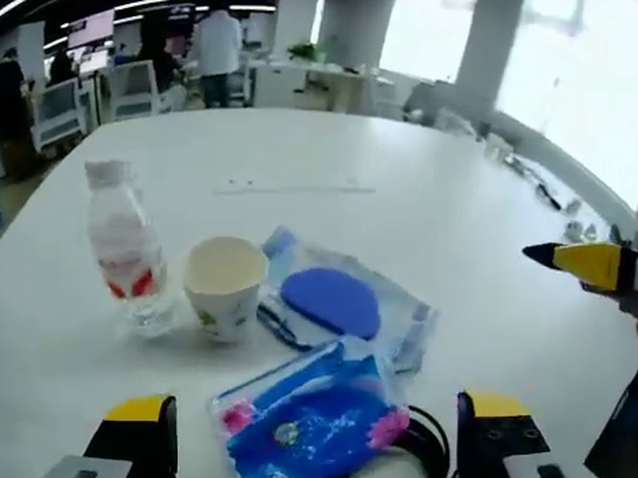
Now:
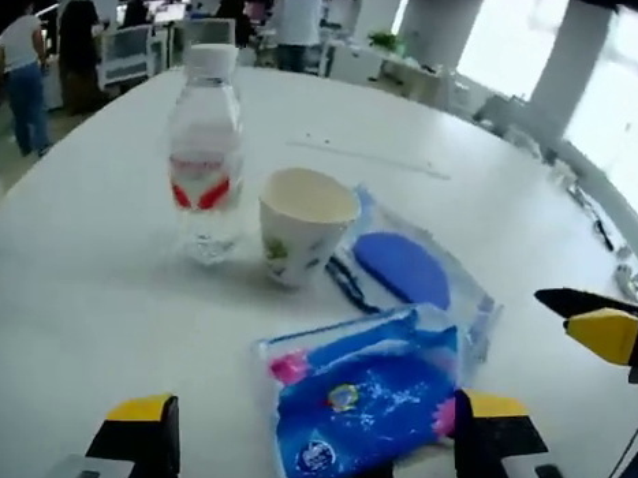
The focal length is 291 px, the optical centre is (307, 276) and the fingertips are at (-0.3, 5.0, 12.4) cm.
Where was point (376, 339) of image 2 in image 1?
[306, 378]
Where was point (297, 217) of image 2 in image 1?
[213, 293]
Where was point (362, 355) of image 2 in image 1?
[294, 396]
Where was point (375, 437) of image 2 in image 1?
[319, 463]
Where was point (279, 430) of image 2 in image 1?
[240, 470]
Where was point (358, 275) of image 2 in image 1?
[288, 317]
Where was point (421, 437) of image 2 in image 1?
[361, 454]
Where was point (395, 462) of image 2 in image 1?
[349, 477]
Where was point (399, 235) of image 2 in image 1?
[324, 268]
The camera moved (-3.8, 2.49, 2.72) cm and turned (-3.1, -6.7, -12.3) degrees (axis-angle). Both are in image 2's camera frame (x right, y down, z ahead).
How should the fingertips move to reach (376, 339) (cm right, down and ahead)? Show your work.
Match in image 1: (306, 378)
Lens distortion: small
Corrected for the turn = (306, 378) rotated by (3.1, 6.7, 12.3) degrees = (320, 362)
Parallax in x = 320 - 376 = -56 px
Pixels from centre = 320 - 307 = 13 px
Depth = (focal length * move right - pixels from centre * move ahead) / parallax = (291 * (-3.8) - 13 * 2.72) / (-56) = (-1105.8 - 35.36) / (-56) = -1141.16 / (-56) = 20.4 cm
Right of the camera ~ 5.1 cm
Down from the camera ~ 4.6 cm
Offset = (right, down, depth) - fingertips = (5.1, 4.6, 20.4) - (-0.3, 5.0, 12.4) = (5.4, -0.4, 8.0) cm
Is that point where the fingertips would close? no
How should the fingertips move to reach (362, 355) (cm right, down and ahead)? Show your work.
Match in image 1: (294, 396)
Lens distortion: too large to triangulate
Depth by eye ~ 17.5 cm
Right of the camera ~ 3.5 cm
Down from the camera ~ 5.0 cm
Offset = (right, down, depth) - fingertips = (3.5, 5.0, 17.5) - (-0.3, 5.0, 12.4) = (3.8, 0.0, 5.1) cm
Is that point where the fingertips would close? no
